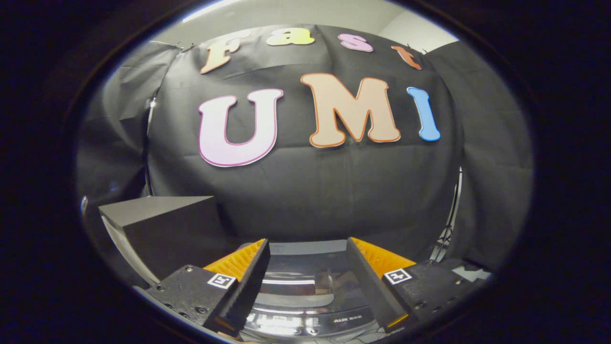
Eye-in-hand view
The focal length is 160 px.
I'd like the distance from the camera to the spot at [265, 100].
42.5 centimeters

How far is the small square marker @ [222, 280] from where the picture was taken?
6.1 centimeters

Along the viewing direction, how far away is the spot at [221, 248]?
34.7 centimeters

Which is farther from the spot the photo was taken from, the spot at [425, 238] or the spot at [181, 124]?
the spot at [425, 238]

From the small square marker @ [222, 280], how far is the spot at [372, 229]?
52.7 centimeters

